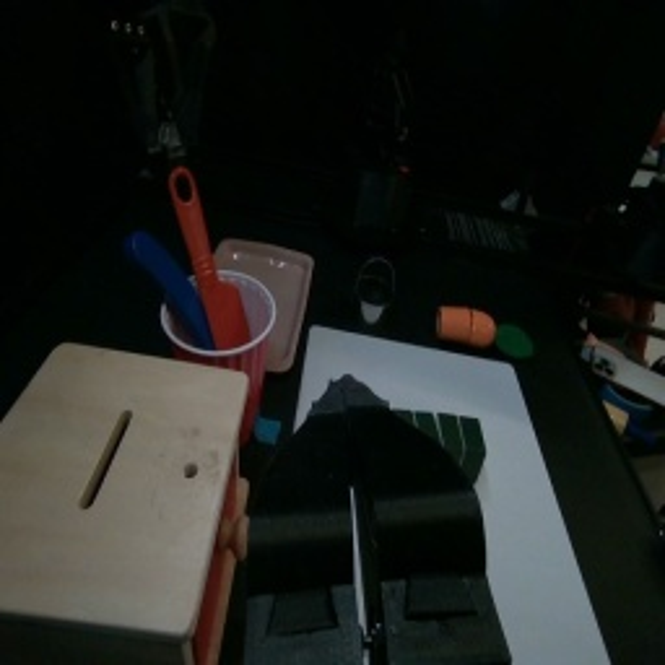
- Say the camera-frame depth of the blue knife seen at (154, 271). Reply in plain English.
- 13.8 inches or so.
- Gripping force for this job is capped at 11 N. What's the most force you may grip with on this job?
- 11 N
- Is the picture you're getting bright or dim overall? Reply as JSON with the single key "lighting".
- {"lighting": "dim"}
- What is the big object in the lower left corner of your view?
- A wooden box with a slotted top
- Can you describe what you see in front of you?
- My dark gripper is over a white board on a black surface, with a striped dark green item just beyond it. To the left are a pale wooden box with a slot in its top and a cup holding colourful utensils. The background is mostly too dark to make out.
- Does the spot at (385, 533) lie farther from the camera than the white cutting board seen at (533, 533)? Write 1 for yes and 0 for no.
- 0
